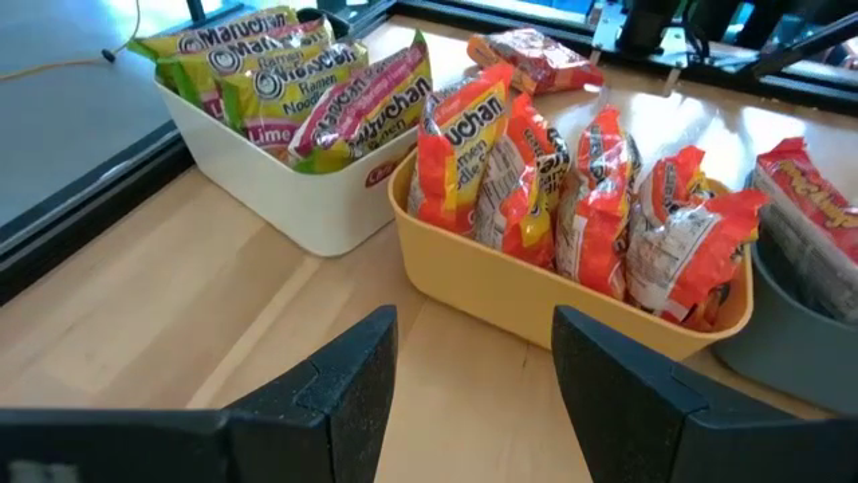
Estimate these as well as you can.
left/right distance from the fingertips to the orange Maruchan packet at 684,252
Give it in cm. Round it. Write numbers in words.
Eleven centimetres right.
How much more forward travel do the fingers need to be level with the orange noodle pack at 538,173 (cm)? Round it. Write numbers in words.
Fourteen centimetres.
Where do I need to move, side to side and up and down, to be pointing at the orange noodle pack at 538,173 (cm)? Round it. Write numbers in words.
Five centimetres right; one centimetre up.
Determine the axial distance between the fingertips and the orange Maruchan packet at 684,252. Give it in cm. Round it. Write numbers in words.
Ten centimetres.
